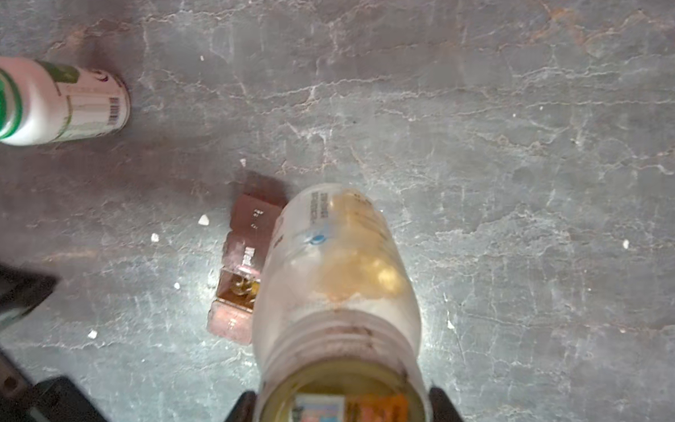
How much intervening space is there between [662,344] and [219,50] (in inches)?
15.63

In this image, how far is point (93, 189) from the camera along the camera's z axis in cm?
32.9

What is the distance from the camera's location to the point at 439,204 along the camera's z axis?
0.295 meters

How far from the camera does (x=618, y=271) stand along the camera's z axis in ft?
0.948

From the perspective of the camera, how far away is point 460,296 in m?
0.309

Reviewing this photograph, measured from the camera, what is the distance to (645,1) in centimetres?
24.8

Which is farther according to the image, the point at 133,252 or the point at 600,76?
the point at 133,252

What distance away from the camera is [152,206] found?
325mm

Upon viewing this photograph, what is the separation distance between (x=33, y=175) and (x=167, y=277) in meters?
0.143

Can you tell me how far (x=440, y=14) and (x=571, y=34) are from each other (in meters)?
0.088

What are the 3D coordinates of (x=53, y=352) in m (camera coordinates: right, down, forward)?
(-0.274, 0.127, 0.373)

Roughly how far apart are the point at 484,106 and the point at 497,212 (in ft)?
0.244

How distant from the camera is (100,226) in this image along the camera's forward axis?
336mm

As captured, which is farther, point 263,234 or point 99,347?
point 99,347

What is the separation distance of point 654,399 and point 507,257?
15.9 cm

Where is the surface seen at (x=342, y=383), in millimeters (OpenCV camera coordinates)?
(1, 33, 80)

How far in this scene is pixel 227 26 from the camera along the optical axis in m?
0.284

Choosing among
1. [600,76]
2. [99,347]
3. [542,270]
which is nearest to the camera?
[600,76]

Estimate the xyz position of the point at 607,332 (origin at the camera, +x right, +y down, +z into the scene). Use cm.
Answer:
(20.8, 8.7, 30.1)

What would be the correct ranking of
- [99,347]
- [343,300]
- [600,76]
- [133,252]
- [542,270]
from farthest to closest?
[99,347] → [133,252] → [542,270] → [600,76] → [343,300]

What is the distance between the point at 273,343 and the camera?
0.094 metres

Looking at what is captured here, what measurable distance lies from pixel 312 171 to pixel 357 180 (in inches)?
1.42
